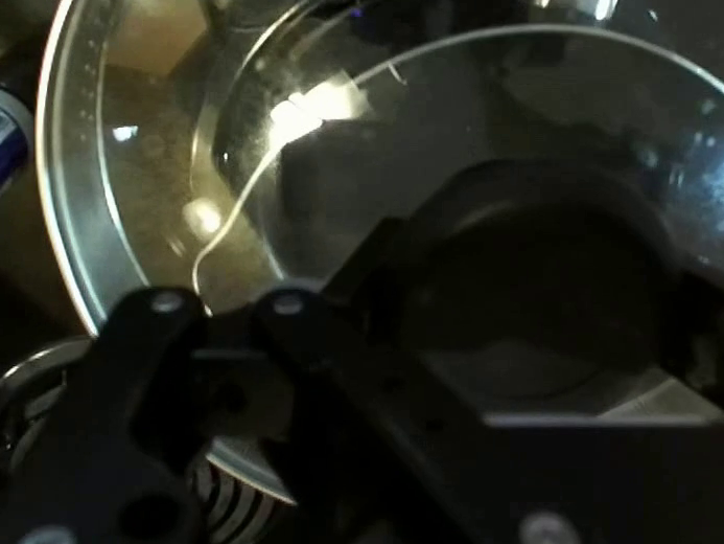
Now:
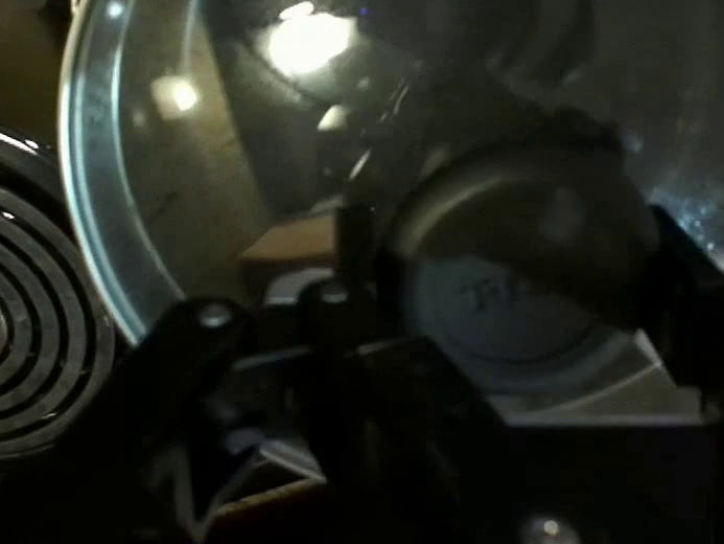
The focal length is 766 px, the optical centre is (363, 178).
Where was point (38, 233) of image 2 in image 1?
hidden
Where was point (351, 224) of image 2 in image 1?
moved
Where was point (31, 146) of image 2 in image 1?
hidden
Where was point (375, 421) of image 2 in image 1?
on the gripper
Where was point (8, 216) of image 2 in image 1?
hidden
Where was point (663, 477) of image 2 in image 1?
on the gripper
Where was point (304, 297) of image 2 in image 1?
on the gripper
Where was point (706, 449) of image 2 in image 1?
on the gripper
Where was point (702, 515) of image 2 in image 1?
on the gripper
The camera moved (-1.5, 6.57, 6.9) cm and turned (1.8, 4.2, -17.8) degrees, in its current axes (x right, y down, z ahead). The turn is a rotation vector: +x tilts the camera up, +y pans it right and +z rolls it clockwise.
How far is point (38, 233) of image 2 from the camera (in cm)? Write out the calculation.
Same point in image 1: hidden, so can't triangulate
Estimated depth ≈ 31.4 cm
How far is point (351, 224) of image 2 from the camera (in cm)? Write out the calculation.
Same point in image 1: it moved, so can't triangulate
Estimated depth ≈ 15.3 cm
